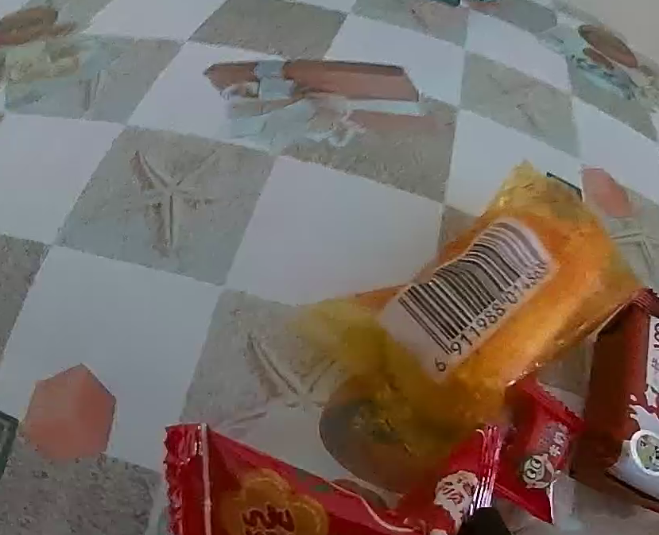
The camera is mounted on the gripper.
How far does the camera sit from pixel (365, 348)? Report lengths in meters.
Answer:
0.153 m
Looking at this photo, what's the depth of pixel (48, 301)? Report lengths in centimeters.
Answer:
14.7 cm
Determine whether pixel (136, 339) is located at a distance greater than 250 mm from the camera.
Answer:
no
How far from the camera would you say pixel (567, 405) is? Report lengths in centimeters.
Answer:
15.6 cm
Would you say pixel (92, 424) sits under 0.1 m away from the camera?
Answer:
no
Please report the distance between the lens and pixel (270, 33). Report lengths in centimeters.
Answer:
23.3 cm
